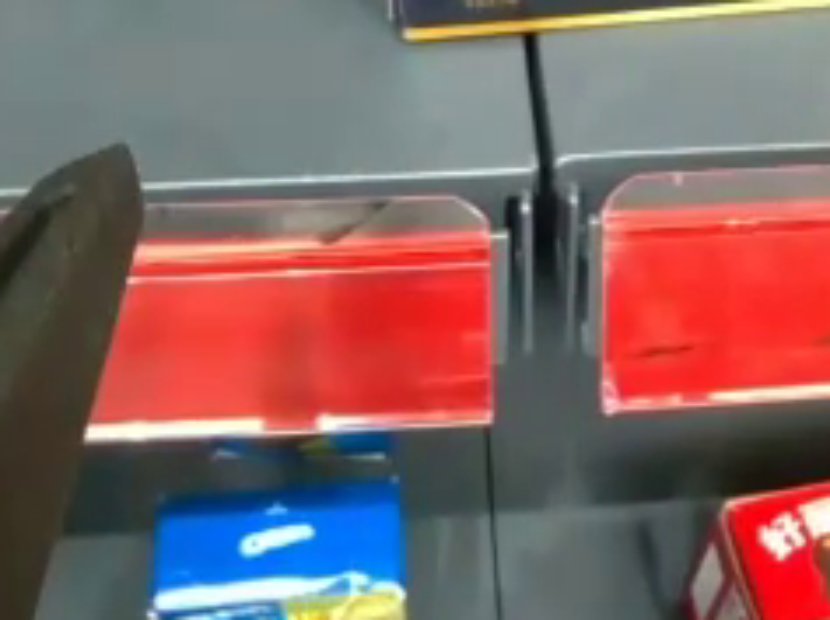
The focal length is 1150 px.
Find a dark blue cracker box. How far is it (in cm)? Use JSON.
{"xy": [281, 611], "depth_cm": 44.0}
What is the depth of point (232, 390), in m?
0.207
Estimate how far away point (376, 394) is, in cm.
21.0
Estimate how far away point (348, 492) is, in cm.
45.0
